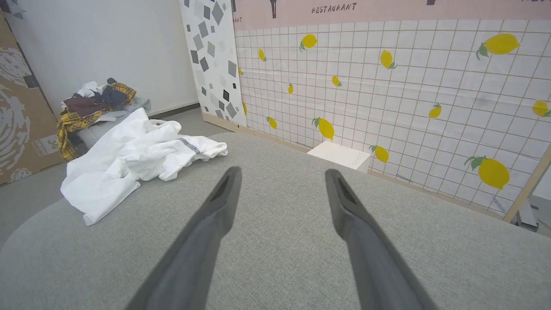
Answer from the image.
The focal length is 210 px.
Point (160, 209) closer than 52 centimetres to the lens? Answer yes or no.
yes
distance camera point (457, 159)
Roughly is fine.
67 centimetres
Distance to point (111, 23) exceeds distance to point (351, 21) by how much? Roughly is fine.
70 centimetres
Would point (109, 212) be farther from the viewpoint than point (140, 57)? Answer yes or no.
no
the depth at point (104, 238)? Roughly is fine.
27 centimetres
